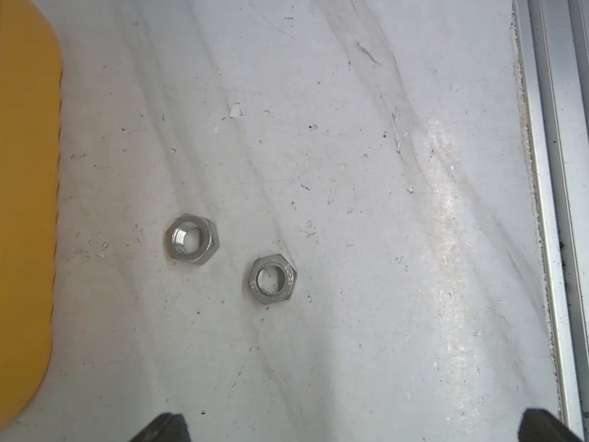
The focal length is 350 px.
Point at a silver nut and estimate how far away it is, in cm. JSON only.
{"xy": [191, 234], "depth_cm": 19.5}
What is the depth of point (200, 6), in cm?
21.7
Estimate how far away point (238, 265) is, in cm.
19.7
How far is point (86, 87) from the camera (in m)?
0.202
